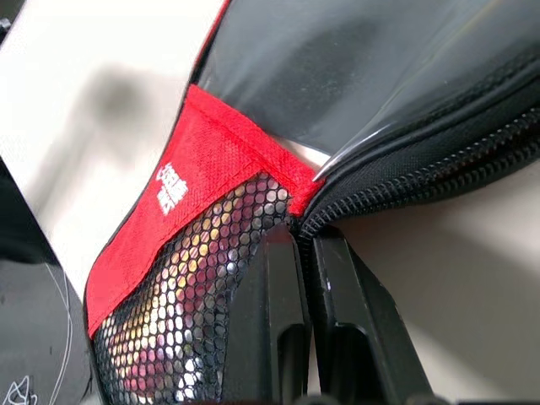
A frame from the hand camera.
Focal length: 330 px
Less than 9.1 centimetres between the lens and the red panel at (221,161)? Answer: No
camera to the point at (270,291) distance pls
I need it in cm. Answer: 6.6 centimetres
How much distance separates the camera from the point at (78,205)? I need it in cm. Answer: 25.0 centimetres
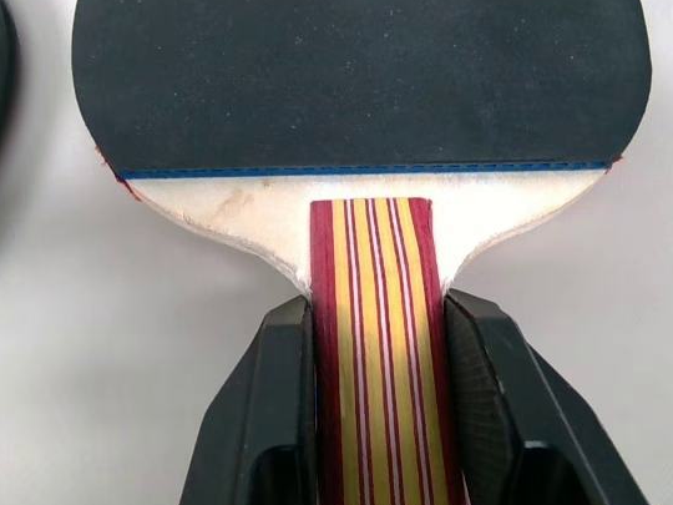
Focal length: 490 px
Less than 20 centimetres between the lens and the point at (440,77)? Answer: Yes
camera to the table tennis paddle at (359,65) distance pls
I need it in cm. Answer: 11.2 centimetres
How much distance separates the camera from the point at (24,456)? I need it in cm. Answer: 10.2 centimetres
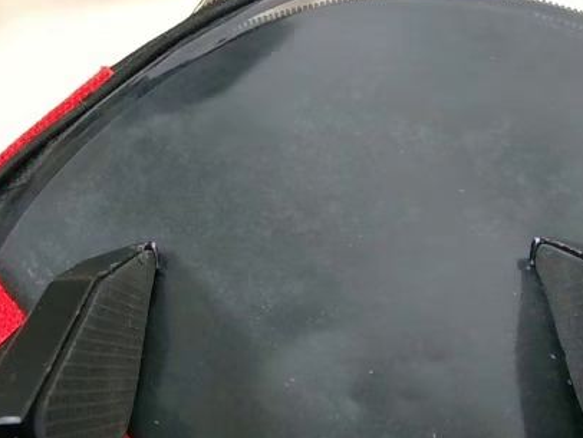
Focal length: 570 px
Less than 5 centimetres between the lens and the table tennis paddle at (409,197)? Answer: No
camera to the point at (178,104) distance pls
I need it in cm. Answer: 12.2 centimetres
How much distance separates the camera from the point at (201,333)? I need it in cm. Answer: 9.8 centimetres
